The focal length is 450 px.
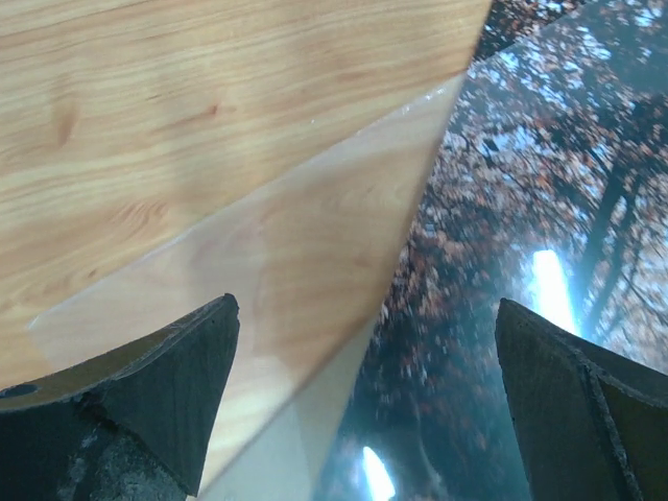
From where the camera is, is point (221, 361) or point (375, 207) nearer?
point (221, 361)

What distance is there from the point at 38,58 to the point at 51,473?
7.16 inches

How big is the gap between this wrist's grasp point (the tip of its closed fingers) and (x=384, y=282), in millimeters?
46

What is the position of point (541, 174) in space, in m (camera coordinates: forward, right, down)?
(0.183, 0.087, -0.032)

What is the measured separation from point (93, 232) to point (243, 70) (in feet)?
0.30

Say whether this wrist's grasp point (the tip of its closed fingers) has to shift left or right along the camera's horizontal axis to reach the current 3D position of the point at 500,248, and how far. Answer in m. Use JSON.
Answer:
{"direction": "right", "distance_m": 0.060}

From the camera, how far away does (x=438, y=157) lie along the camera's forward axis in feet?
0.61

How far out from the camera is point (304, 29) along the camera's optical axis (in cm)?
18.5

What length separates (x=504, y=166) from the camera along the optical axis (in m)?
0.18

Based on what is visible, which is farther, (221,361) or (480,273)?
(480,273)

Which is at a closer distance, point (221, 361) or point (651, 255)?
point (221, 361)

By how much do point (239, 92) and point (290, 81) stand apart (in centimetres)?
2.1

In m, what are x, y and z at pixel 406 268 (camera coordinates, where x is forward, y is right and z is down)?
(0.190, 0.031, 0.008)

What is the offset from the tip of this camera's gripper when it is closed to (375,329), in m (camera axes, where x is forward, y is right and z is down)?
(0.045, 0.007, 0.015)

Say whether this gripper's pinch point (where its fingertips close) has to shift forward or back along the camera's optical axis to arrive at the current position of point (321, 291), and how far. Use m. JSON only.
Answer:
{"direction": "forward", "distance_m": 0.046}

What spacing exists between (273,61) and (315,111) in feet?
0.09

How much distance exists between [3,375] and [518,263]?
0.742ft

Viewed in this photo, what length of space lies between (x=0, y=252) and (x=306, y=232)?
5.02 inches

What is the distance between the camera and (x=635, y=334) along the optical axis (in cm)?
18.6

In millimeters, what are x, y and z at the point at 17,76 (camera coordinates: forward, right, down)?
(190, -126, -69)

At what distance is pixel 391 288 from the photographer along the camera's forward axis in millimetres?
192

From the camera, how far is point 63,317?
200 millimetres

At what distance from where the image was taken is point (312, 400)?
19.9cm

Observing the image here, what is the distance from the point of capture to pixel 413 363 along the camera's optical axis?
193mm

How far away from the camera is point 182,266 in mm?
196
